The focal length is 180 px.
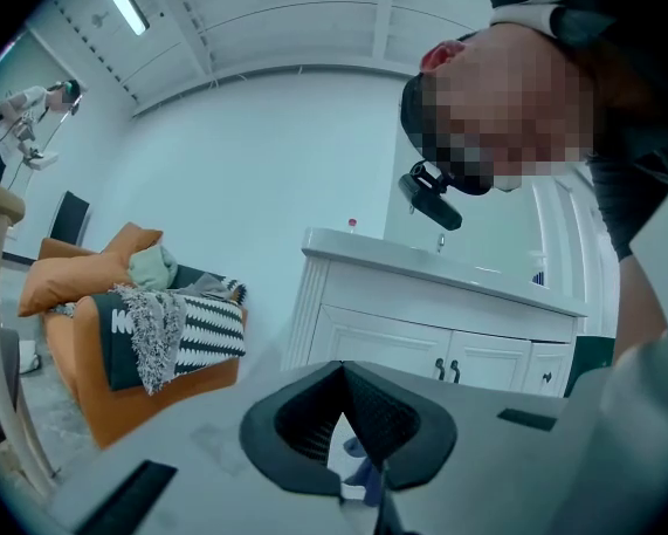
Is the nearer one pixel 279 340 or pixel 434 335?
pixel 434 335

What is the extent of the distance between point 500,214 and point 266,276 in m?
1.68

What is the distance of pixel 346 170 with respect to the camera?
919 mm

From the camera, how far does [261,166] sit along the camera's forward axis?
3.095 feet

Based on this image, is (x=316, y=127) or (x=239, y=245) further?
(x=316, y=127)

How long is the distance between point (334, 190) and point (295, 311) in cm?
75.2

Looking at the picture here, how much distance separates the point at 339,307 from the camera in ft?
1.09

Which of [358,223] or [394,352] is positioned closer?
[394,352]

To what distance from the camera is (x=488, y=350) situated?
30.5 centimetres

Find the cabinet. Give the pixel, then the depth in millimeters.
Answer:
(428, 335), 320 millimeters

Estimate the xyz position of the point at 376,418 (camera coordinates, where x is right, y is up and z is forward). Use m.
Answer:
(0.021, -0.075, 0.070)

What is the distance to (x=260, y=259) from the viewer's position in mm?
825

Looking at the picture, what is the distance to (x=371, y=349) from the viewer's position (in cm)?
31.8

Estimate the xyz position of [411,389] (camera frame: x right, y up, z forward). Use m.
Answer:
(0.037, -0.058, 0.069)

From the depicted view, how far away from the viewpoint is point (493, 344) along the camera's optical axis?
0.31 metres

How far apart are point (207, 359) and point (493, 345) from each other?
0.75 metres

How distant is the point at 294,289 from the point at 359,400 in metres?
0.73

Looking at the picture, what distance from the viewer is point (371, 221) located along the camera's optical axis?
33.60 inches
